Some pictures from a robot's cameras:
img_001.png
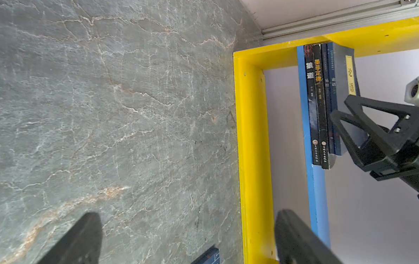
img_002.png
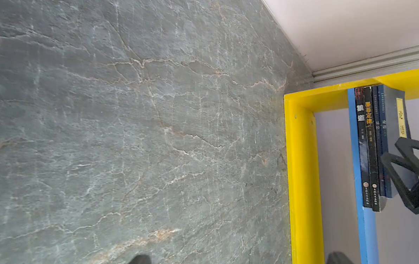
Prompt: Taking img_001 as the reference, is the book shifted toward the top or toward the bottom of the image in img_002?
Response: toward the bottom

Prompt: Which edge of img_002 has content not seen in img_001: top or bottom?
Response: top

